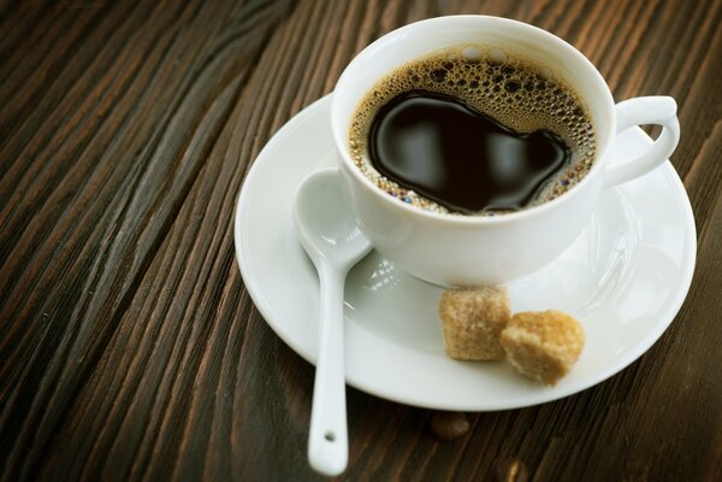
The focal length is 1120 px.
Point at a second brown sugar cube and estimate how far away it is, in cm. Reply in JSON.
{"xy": [474, 322], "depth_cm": 34.4}
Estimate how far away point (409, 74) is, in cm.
39.4
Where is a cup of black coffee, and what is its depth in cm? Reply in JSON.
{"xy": [480, 146], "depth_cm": 37.7}
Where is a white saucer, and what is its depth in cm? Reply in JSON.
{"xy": [404, 306], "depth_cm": 36.4}
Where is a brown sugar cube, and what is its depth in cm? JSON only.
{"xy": [543, 345], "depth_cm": 32.9}
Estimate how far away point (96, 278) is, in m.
0.405
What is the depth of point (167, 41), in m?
0.490
